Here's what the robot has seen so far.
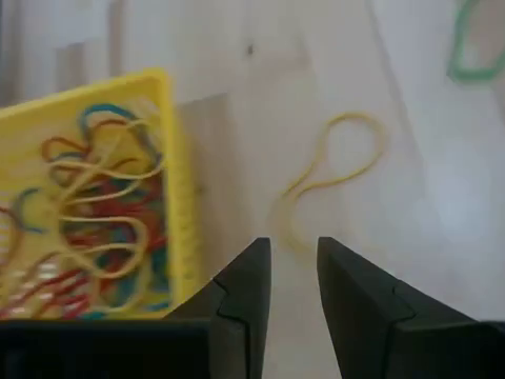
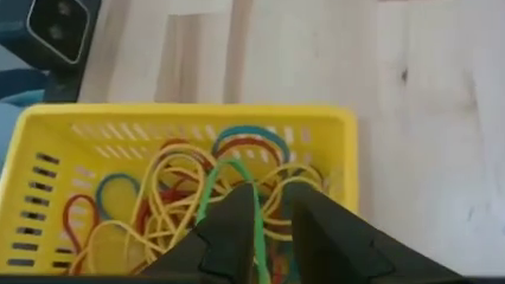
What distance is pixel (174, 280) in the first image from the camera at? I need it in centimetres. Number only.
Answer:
12
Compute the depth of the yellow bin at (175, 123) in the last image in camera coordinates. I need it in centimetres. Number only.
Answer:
17
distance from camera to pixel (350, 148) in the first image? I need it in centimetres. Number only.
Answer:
18
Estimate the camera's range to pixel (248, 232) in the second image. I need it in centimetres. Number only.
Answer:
8
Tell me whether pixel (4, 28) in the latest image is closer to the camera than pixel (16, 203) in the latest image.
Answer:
No
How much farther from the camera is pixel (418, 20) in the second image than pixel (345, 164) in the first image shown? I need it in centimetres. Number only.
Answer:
4
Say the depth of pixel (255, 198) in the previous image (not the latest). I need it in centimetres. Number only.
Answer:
19
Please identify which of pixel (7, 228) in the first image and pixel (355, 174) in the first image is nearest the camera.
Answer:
pixel (355, 174) in the first image
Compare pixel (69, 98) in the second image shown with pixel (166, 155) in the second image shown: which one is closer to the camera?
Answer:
pixel (166, 155) in the second image shown
